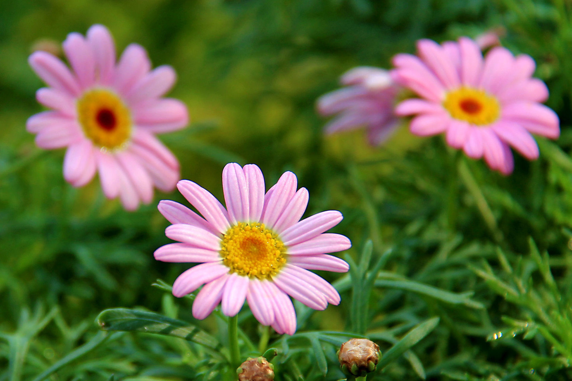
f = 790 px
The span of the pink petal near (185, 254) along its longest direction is 13 millimetres.
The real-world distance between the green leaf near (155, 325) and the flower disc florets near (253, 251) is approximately 26 millimetres.
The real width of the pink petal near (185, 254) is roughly 4 millimetres.
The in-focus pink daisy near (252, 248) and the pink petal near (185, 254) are 16 millimetres apart.
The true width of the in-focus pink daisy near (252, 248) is 40 millimetres.
